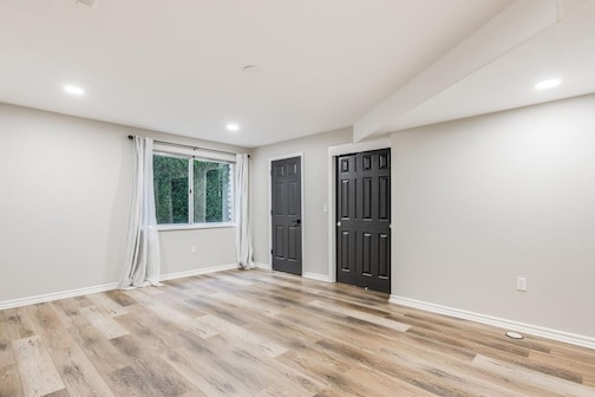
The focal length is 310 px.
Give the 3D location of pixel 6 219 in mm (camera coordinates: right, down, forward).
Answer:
(-3360, 245, 3545)

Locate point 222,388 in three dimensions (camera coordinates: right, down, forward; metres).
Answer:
(-0.49, 1.25, 1.99)

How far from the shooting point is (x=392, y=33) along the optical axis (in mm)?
2162

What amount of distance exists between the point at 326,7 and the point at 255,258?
486 centimetres

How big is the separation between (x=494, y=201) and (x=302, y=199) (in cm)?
284

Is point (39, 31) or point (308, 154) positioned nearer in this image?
point (39, 31)

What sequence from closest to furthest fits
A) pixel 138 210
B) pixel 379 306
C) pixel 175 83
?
pixel 175 83
pixel 379 306
pixel 138 210

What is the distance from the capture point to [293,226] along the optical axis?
5406mm

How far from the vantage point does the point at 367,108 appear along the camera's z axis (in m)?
3.79

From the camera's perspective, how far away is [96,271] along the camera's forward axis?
13.7ft

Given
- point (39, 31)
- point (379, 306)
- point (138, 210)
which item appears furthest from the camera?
point (138, 210)

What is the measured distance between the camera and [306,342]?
105 inches

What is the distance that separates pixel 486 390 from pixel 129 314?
3.33m

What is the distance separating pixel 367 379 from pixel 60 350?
8.07 ft

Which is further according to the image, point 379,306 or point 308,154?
point 308,154

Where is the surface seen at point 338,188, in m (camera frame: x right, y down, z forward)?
(0.62, -0.15, 4.85)

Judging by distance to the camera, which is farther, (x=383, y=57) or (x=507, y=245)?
(x=507, y=245)

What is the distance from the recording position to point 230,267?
5.82 meters

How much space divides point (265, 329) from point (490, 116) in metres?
3.04

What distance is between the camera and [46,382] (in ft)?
6.69

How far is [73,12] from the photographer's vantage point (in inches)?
75.9

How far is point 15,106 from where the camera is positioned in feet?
12.0

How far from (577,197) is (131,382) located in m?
3.77
